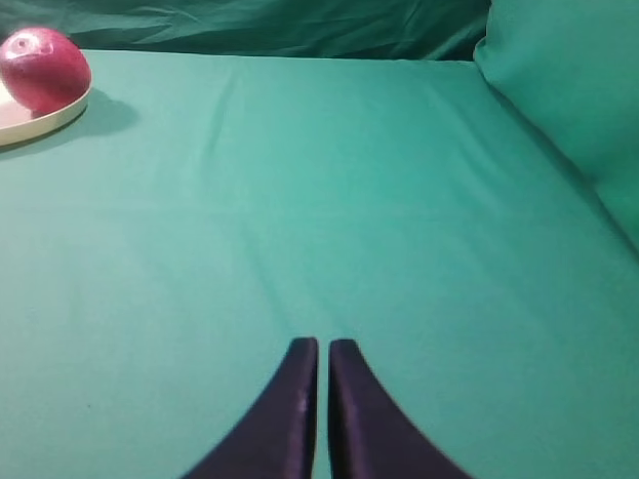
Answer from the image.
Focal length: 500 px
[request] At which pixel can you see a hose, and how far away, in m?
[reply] not in frame
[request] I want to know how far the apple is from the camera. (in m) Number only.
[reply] 0.470
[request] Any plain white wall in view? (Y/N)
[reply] N
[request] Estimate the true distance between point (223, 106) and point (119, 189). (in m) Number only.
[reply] 0.173
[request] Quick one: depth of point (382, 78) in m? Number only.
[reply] 0.611
